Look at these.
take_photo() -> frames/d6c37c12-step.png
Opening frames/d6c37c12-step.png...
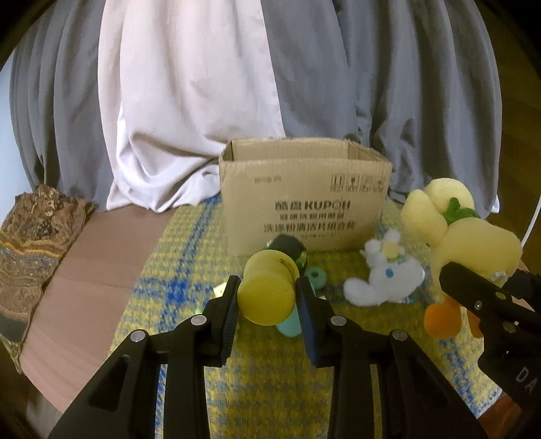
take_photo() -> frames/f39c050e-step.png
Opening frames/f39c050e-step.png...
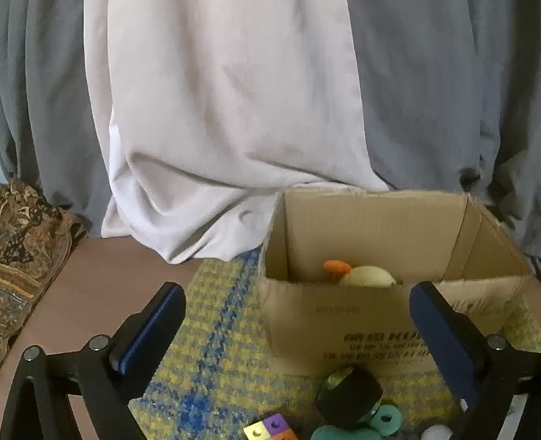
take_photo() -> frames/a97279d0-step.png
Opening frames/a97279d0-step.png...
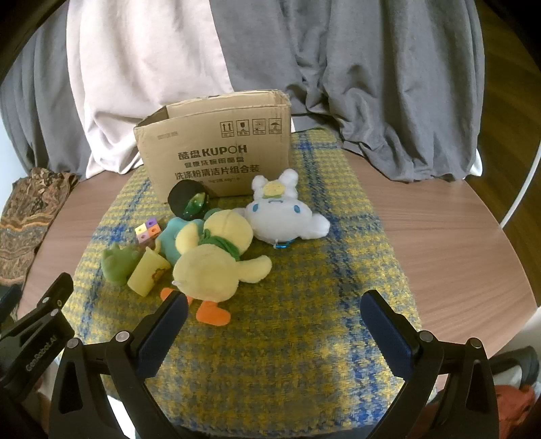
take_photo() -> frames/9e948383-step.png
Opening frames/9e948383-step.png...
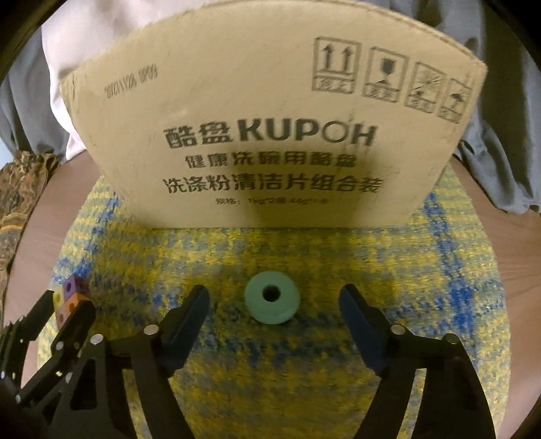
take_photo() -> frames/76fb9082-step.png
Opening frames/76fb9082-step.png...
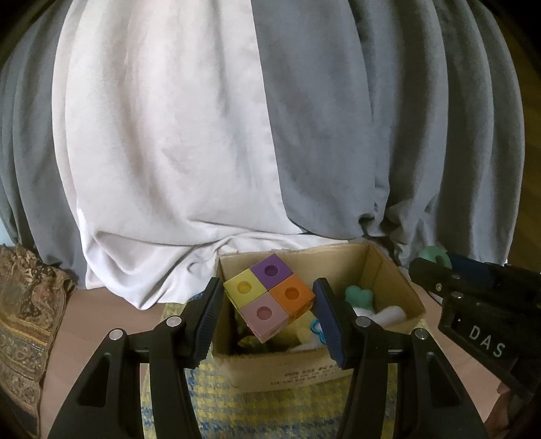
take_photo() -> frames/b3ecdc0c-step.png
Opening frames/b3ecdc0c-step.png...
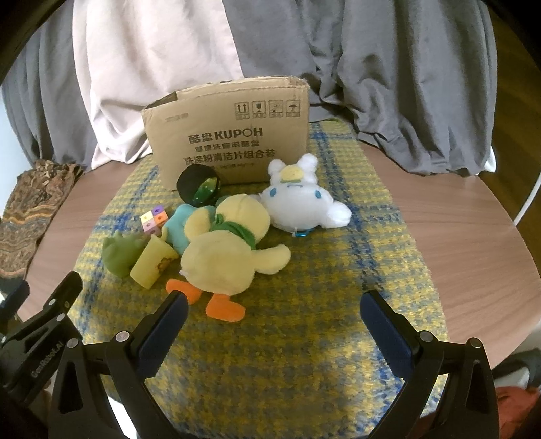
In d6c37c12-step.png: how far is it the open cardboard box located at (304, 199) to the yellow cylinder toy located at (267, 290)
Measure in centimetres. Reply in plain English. About 18.3 cm apart.
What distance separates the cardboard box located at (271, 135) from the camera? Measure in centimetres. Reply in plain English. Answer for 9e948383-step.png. It's about 9.0 cm away.
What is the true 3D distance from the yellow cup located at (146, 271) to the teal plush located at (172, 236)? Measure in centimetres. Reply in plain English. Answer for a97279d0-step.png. About 6.1 cm, straight-line.
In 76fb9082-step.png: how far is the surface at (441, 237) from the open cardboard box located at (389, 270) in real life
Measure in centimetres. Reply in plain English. Roughly 31.1 cm in a straight line.
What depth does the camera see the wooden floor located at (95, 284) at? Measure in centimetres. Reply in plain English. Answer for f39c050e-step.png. The wooden floor located at (95, 284) sits about 42.3 cm away.
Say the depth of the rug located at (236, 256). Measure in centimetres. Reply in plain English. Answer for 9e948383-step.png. The rug located at (236, 256) sits about 15.4 cm away.
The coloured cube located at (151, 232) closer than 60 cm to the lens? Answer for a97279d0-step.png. yes
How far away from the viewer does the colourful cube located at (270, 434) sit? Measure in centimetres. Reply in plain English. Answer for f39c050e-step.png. Roughly 20.4 cm from the viewpoint.
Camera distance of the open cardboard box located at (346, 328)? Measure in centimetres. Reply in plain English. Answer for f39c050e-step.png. I'd say 20.5 cm.
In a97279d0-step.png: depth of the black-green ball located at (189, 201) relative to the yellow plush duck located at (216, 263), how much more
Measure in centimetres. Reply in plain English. My estimate is 7.2 cm.
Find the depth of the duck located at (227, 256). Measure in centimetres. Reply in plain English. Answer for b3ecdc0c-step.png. About 17.9 cm from the camera.
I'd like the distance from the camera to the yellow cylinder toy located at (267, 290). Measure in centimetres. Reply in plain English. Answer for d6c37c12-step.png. It's roughly 10.1 cm from the lens.
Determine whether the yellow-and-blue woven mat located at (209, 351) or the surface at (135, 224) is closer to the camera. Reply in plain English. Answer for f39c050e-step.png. the yellow-and-blue woven mat located at (209, 351)
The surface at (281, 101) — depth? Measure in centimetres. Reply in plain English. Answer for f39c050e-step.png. Maybe 35.8 cm.
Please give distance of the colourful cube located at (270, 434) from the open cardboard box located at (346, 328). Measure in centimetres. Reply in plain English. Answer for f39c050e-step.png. It's about 12.9 cm.
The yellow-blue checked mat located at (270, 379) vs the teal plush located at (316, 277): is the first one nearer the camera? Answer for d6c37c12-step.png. yes
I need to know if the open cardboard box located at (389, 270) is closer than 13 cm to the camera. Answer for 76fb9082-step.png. no
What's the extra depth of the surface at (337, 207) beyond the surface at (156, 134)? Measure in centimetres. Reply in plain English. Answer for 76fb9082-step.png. Around 10.9 cm deeper.
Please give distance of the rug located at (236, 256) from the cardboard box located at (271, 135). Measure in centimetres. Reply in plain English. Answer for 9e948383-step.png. Estimated: 9.4 cm.
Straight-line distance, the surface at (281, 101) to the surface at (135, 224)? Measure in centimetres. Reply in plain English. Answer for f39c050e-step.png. Estimated: 28.2 cm.
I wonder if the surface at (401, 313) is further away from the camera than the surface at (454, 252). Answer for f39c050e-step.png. no
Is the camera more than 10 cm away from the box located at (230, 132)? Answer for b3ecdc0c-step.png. yes
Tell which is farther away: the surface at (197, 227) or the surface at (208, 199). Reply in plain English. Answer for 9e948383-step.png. That's the surface at (197, 227).
